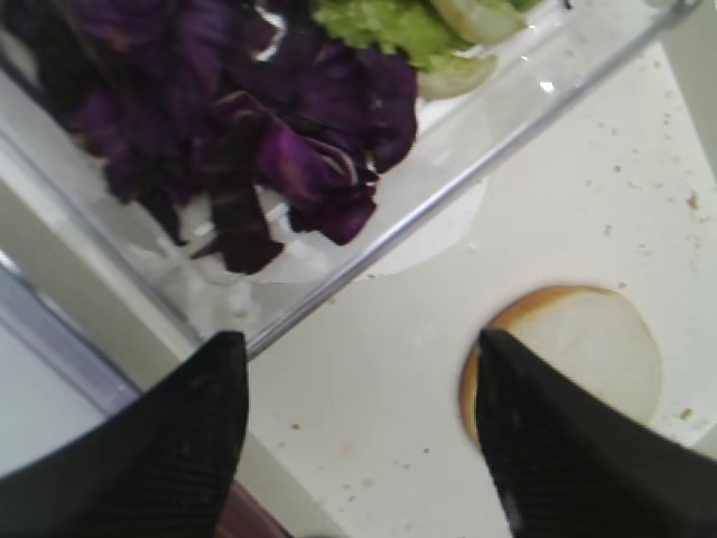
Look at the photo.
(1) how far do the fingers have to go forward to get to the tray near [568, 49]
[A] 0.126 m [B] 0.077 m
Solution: [A] 0.126 m
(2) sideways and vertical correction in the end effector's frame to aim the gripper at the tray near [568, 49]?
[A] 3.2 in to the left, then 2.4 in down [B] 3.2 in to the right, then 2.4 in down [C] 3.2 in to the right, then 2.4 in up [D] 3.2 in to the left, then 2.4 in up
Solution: [C] 3.2 in to the right, then 2.4 in up
